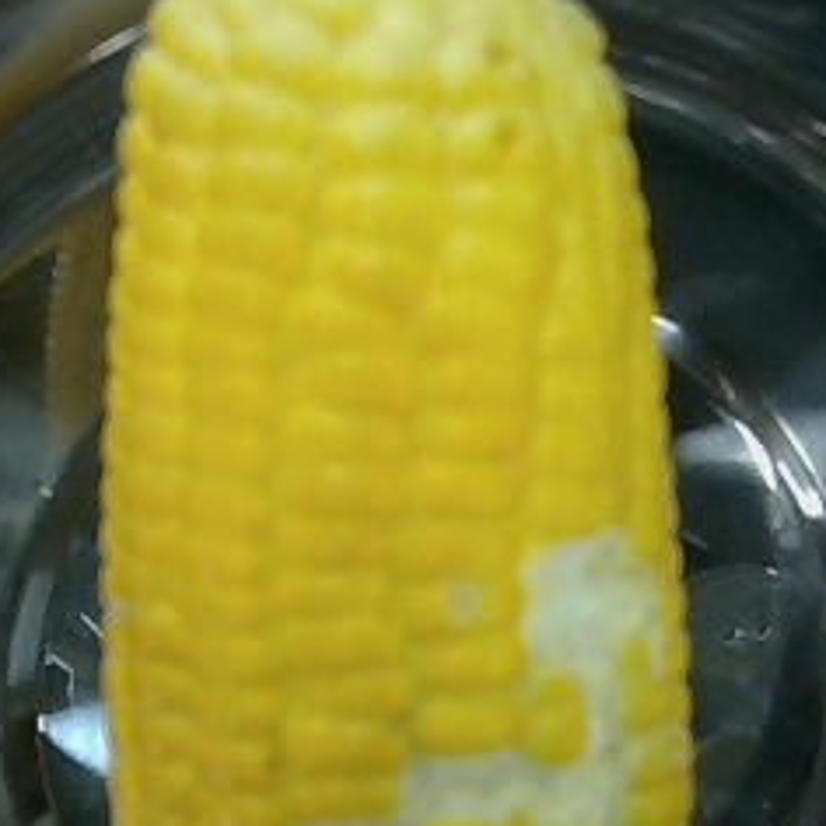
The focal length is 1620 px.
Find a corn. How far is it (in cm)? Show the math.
Pixel: (400, 600)
Edges: (103, 528), (673, 528)
Apparent size = 673 − 103 = 570 px
True size ≈ 4.1 cm
Depth = focal length × true size / apparent size = 1620 × 4.1 / 570 = 11.7 cm
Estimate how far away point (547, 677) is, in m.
0.111
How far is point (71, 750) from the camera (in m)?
0.251
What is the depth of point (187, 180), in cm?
11.0
